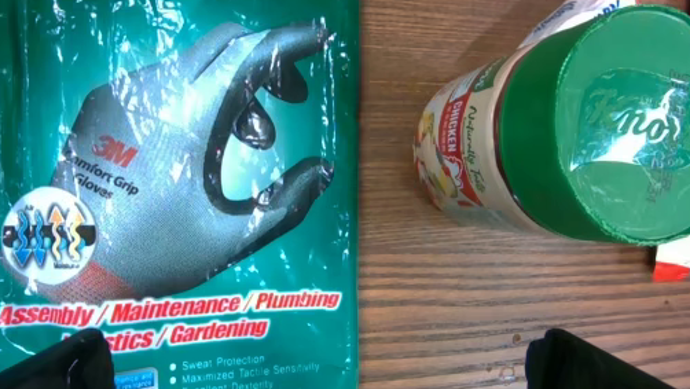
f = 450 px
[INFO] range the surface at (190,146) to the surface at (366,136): 2.9 inches
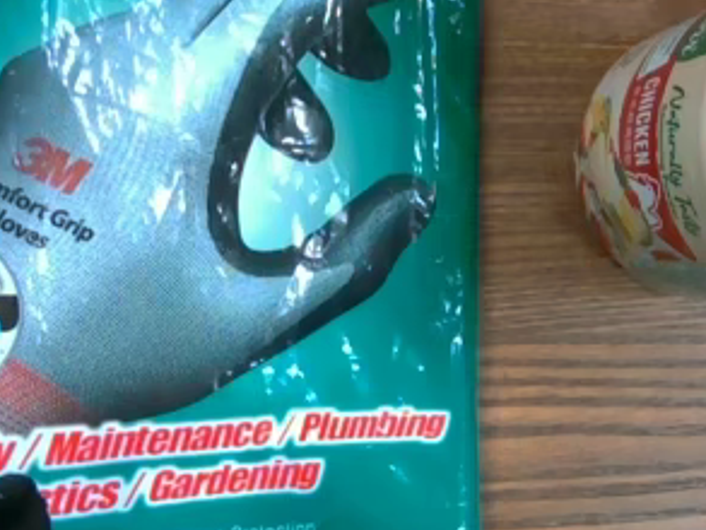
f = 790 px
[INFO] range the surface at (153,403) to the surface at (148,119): 2.2 inches
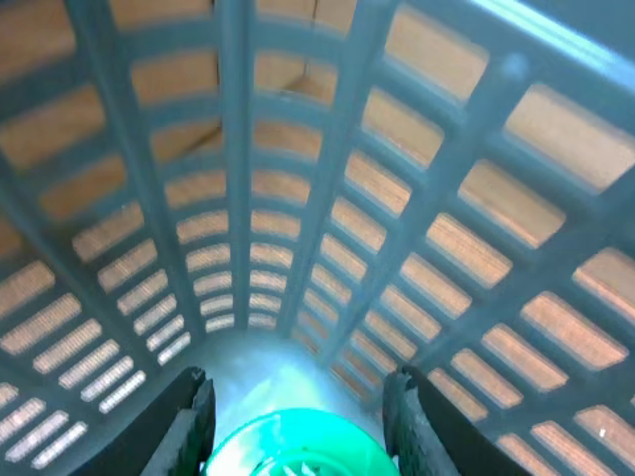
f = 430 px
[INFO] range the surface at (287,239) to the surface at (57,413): 5.1 inches
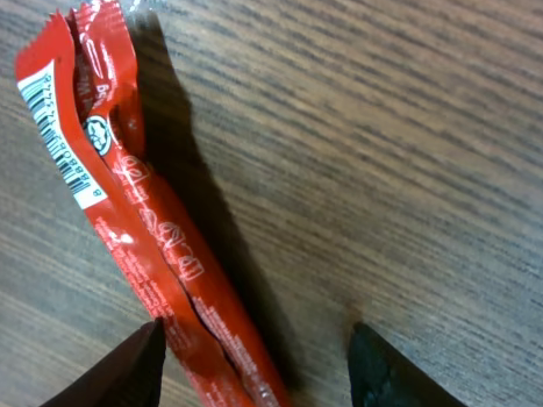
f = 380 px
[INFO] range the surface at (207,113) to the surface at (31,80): 1.5 inches
